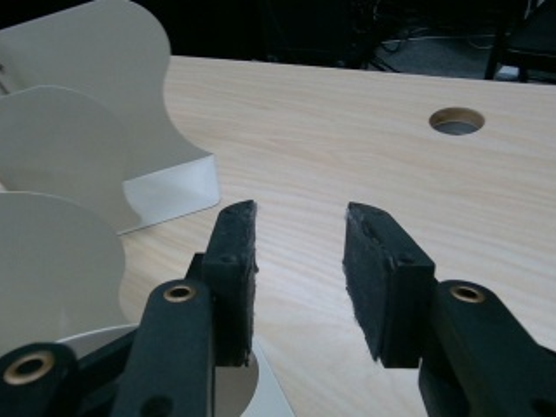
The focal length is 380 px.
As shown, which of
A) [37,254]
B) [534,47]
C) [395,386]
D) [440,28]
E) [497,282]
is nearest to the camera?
[37,254]

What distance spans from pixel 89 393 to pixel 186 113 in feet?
1.554

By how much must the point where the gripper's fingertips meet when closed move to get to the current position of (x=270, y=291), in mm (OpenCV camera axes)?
(-11, 53, 161)

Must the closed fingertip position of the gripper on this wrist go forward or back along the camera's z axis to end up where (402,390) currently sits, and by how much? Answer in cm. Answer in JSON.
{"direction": "forward", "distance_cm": 9.7}

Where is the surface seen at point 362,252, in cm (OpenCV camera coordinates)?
(2.0, 1.0, 8.9)

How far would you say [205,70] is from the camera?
0.595 meters

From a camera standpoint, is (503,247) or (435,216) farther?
(435,216)

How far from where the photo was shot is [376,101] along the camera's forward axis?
0.429m

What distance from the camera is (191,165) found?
1.335 feet

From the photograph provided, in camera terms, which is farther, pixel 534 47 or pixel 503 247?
pixel 534 47

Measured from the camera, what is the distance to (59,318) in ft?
0.610

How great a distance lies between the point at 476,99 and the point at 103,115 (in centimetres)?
35.8

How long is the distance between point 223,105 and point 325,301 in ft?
1.079

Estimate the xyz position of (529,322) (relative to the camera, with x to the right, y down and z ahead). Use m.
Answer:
(0.147, 0.067, 0.224)

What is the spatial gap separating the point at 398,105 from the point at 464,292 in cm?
38.2

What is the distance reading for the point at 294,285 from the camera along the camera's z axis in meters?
0.273

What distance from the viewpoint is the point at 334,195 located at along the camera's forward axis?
332mm

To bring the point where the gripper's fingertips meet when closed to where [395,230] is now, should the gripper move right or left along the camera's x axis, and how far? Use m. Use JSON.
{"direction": "right", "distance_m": 0.021}

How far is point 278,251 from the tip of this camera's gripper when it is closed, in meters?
0.188

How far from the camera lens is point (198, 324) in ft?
0.200

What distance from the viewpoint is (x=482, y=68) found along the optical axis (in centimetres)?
162.0

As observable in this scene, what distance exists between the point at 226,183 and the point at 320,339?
0.189 m

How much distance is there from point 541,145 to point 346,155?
16.5 cm

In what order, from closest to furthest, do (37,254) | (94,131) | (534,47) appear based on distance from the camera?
(37,254)
(94,131)
(534,47)

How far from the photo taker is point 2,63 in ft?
0.964

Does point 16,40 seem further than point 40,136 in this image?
Yes

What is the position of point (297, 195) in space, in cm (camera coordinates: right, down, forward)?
(1.8, -1.2, 34.1)
